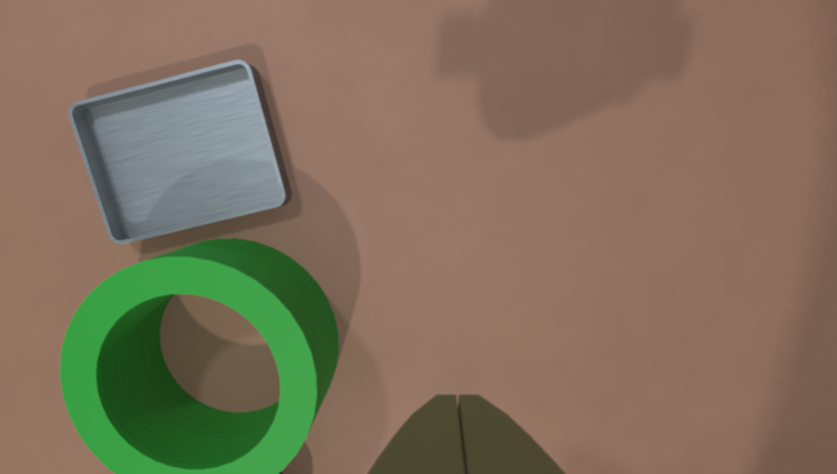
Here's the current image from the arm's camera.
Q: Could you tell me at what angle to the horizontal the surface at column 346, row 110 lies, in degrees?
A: Approx. 0°.
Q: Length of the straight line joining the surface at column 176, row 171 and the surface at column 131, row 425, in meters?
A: Approx. 0.11 m.
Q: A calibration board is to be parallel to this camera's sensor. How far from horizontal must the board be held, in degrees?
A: Approx. 9°.
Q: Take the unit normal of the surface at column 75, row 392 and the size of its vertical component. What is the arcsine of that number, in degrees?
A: Approx. 90°.
